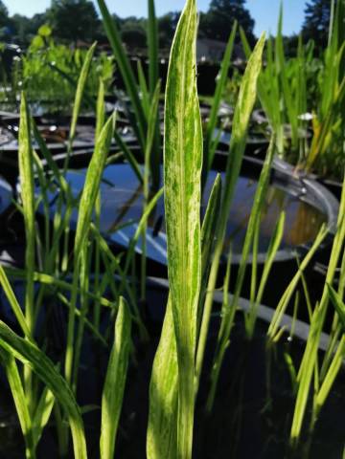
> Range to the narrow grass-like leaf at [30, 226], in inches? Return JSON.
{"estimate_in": 32.4}
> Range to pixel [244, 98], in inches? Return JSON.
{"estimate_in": 32.0}
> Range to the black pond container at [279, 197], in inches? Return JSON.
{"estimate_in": 64.9}
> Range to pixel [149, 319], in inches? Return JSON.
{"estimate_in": 40.9}
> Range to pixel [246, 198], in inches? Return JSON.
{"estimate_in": 65.5}
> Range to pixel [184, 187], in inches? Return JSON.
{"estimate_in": 28.0}
